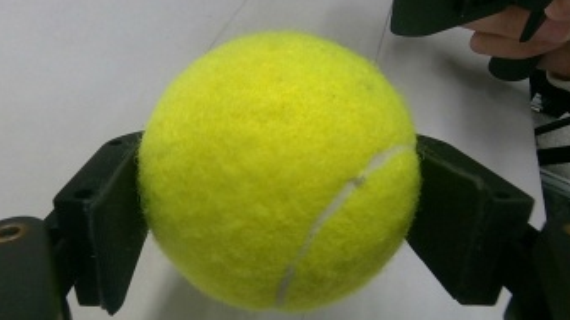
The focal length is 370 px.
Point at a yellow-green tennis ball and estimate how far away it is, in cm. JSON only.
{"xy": [279, 180], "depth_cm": 5.7}
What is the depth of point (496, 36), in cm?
20.1
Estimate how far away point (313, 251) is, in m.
0.061
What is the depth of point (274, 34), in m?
0.068
